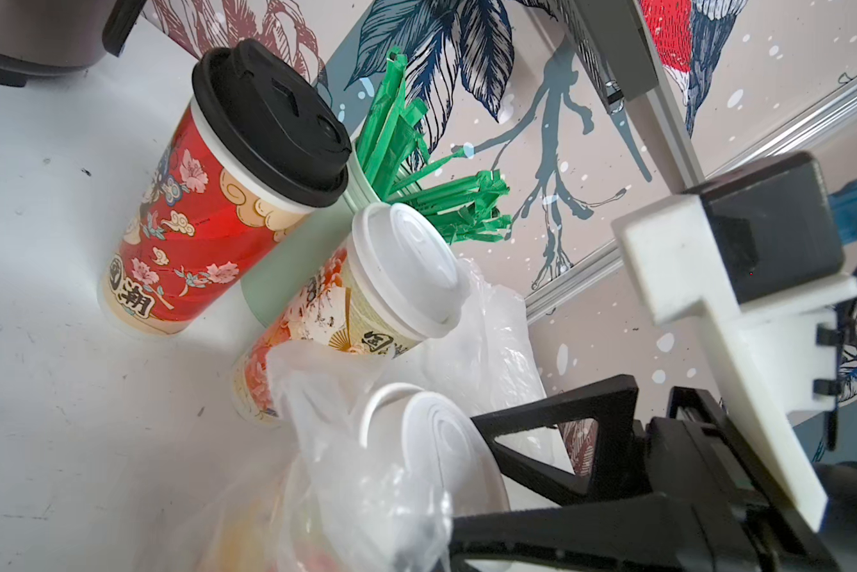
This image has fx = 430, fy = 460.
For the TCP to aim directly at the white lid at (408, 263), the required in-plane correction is 0.1 inches to the left and 0.4 inches up.
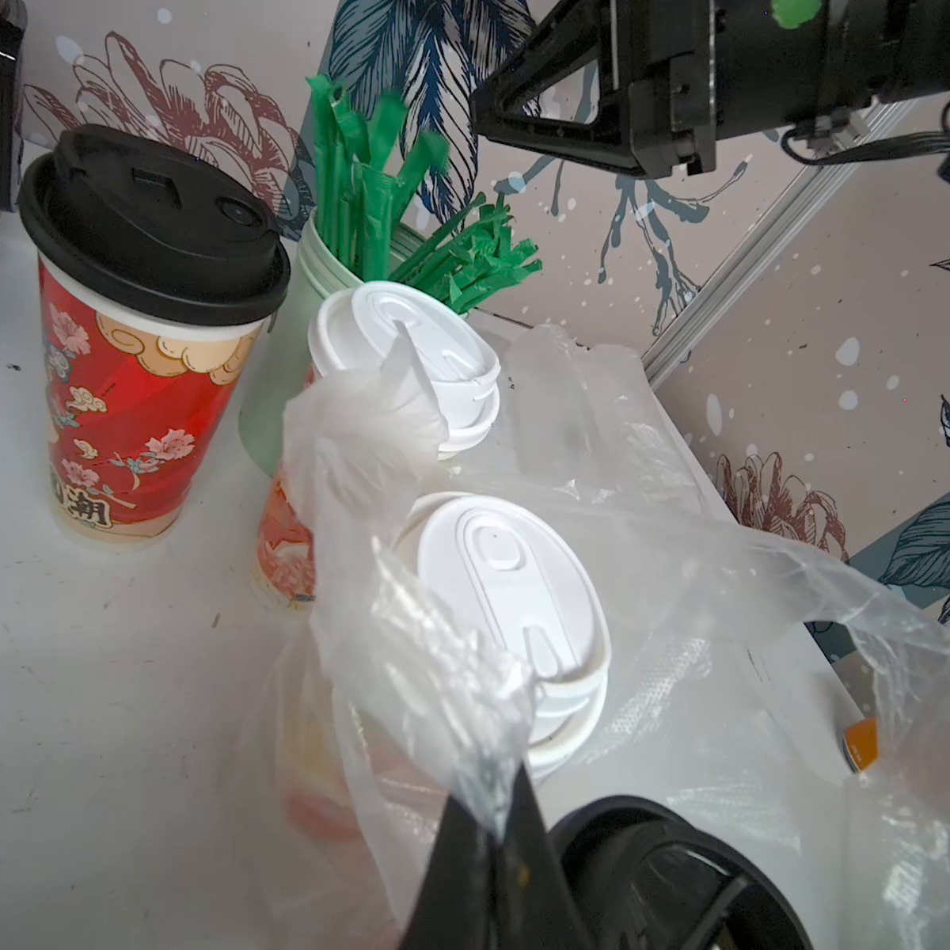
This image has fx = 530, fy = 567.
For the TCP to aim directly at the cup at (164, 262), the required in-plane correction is 4.2 inches to the left and 2.5 inches up.
